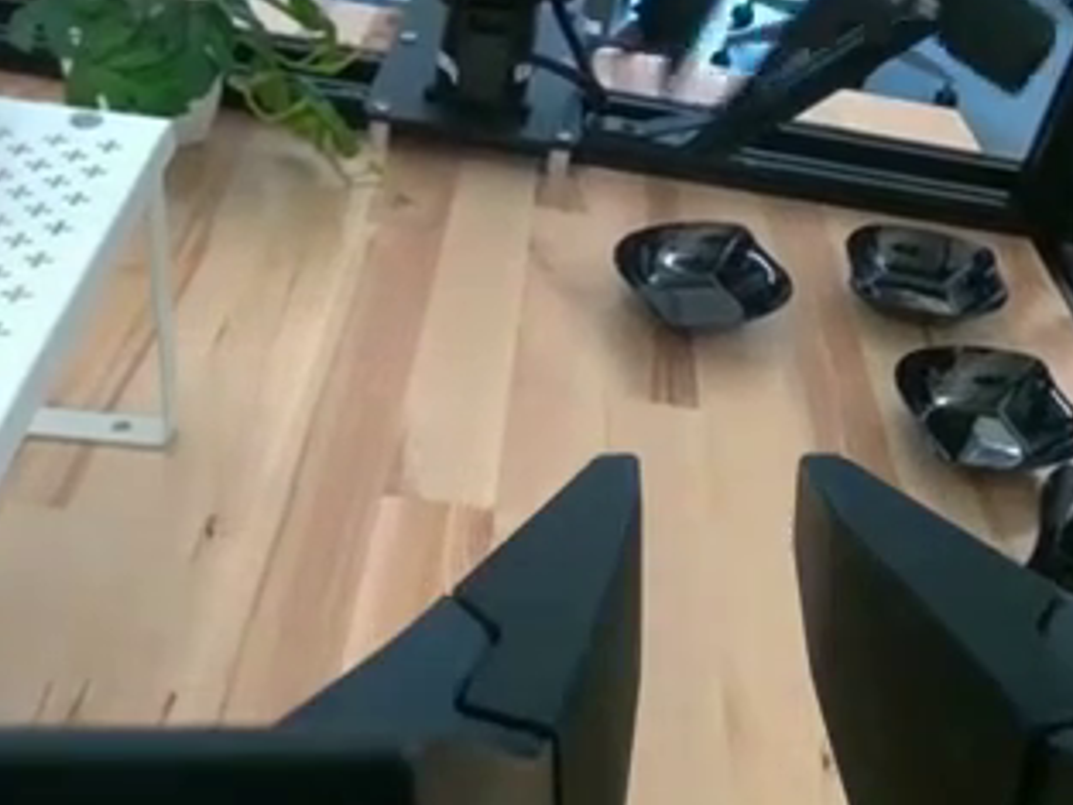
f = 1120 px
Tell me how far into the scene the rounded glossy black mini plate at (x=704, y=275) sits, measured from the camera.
The camera is 0.547 m from the rounded glossy black mini plate at (x=704, y=275).
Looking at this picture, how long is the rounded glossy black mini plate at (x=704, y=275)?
It comes to about 0.082 m.
